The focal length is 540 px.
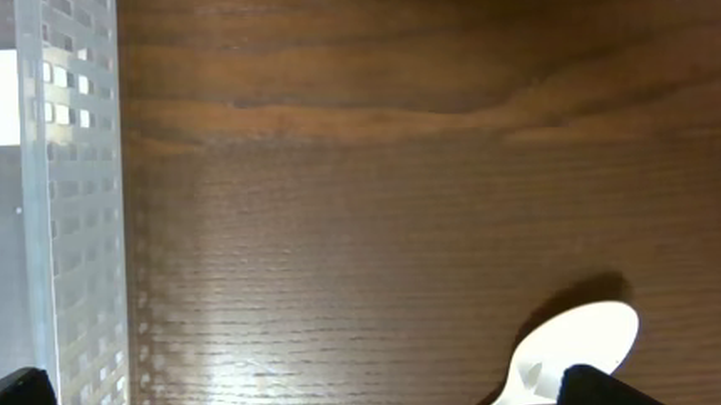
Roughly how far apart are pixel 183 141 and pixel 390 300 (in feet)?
0.410

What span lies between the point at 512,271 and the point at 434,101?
0.087 metres

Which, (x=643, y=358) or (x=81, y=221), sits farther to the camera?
(x=643, y=358)

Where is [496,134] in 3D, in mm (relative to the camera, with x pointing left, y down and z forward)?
(-61, -31, 258)

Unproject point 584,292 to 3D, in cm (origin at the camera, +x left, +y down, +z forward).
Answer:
(-10.3, 4.2, 26.5)

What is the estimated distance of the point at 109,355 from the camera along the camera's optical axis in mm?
233

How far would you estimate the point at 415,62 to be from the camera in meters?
0.254

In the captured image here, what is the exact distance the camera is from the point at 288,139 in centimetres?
25.5

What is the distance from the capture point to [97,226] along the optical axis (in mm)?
221

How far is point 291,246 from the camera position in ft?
0.847

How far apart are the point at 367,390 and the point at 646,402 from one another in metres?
0.198

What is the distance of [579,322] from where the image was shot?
0.253 m

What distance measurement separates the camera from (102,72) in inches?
9.02

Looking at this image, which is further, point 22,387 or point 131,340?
point 131,340

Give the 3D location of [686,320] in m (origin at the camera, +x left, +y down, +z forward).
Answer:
(-0.149, 0.055, 0.267)

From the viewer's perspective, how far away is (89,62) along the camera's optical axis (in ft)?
0.701

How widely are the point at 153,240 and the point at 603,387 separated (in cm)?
21.8

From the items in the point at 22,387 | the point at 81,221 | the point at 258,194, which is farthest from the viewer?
the point at 258,194

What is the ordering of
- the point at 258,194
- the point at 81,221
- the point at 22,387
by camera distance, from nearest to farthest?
the point at 22,387 < the point at 81,221 < the point at 258,194

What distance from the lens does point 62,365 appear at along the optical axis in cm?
17.9

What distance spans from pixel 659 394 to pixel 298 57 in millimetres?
231

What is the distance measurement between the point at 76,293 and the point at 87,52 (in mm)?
98
